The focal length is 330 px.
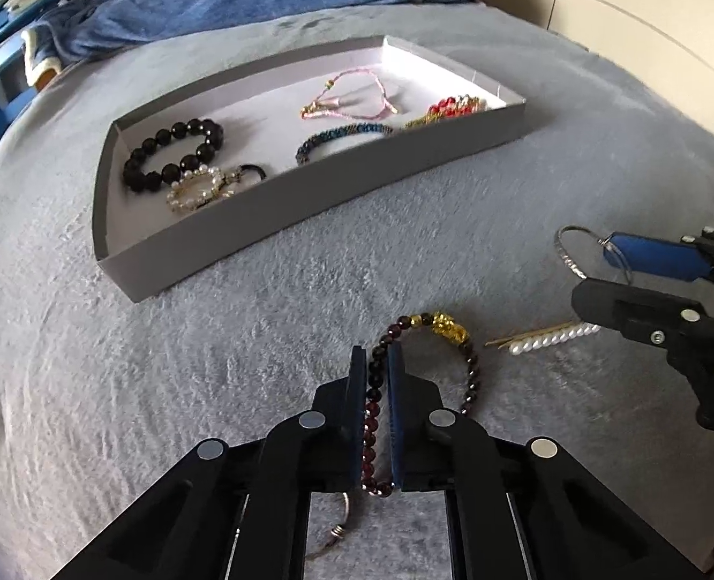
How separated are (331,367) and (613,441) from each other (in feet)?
0.44

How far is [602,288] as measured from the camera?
97 millimetres

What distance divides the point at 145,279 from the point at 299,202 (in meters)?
0.09

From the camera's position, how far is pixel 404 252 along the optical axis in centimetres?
16.3

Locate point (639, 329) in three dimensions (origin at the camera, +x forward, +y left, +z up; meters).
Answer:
(0.082, -0.097, -0.015)

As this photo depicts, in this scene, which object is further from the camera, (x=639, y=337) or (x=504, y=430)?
(x=504, y=430)

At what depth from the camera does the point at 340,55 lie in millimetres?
278

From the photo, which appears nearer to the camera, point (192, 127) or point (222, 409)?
point (222, 409)

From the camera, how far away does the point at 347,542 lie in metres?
0.09

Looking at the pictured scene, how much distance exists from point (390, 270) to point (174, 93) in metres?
0.25

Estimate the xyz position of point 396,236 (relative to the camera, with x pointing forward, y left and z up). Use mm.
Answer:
(169, -20, 27)

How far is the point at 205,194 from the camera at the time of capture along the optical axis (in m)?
0.18

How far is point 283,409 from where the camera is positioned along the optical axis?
12.3 centimetres

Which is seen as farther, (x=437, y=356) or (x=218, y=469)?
(x=437, y=356)

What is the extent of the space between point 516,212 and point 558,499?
6.78 inches

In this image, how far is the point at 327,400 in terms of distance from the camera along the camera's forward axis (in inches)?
3.60

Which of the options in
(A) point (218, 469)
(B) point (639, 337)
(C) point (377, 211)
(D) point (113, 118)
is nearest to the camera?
(A) point (218, 469)

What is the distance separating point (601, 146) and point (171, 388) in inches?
15.30

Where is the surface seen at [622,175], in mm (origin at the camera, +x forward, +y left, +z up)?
(211, -236, 100)

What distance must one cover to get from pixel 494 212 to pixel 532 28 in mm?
822

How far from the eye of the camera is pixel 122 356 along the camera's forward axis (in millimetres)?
132

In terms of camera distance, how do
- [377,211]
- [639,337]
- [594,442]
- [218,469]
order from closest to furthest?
1. [218,469]
2. [639,337]
3. [594,442]
4. [377,211]

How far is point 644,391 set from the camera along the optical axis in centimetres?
11.4
